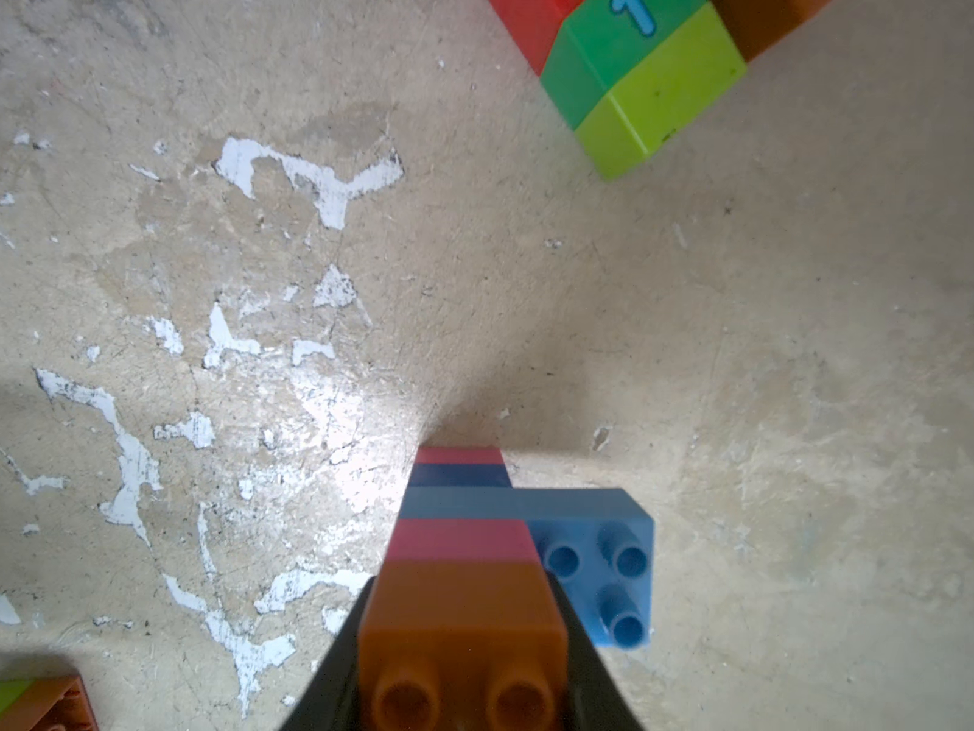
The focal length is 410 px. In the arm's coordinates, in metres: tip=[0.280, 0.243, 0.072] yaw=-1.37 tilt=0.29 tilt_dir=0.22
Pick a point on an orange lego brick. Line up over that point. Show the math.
Orange lego brick: at (463, 633)
Spot straight below the gripper: (457, 472)
Gap right in the picture ~ 0.001 m
Gap up in the picture ~ 0.019 m (as if seen from straight overhead; perspective puts the point's pixel below the landing spot)
Picture right, in the arm's axes = (cos(yaw), sin(yaw)) = (cos(-1.37), sin(-1.37)) = (0.199, -0.980)
Picture up, in the arm's axes = (-sin(yaw), cos(yaw)) = (0.980, 0.199)
Move = gap right * picture right + gap up * picture up = 0.001 * (0.199, -0.980) + 0.019 * (0.980, 0.199) = (0.019, 0.003) m
Target = tip + move = (0.280, 0.243) + (0.019, 0.003) = (0.299, 0.246) m
Length of the move = sqrt(0.019**2 + 0.003**2) = 0.019 m
Lined up before moving (within 0.02 m)? 0.019 < 0.02, so yes
